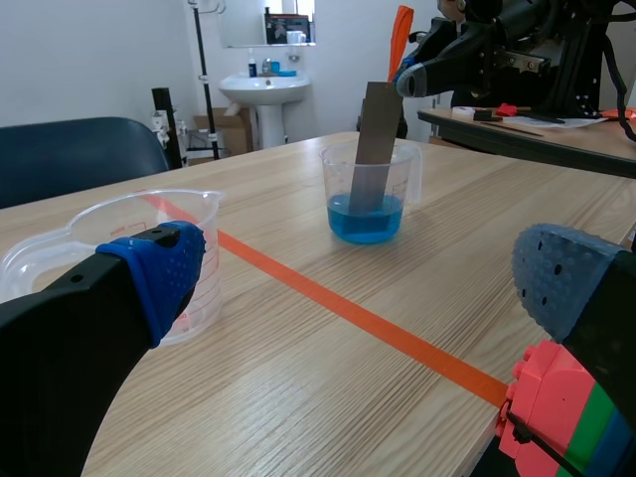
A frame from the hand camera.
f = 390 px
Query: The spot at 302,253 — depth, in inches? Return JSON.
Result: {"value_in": 15.1}
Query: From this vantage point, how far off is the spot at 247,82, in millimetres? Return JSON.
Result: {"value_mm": 2378}
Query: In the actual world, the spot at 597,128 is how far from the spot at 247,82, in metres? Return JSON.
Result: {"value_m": 1.988}
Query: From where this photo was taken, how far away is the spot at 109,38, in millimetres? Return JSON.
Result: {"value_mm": 1972}
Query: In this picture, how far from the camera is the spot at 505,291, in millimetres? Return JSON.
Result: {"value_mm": 322}
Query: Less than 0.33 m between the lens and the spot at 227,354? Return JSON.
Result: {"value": true}
